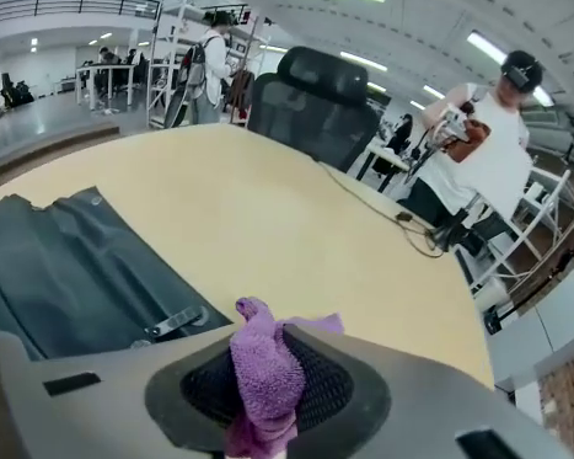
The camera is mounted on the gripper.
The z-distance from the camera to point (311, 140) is 711 millimeters.
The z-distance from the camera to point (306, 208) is 382 millimeters.
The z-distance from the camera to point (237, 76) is 1751 millimeters.
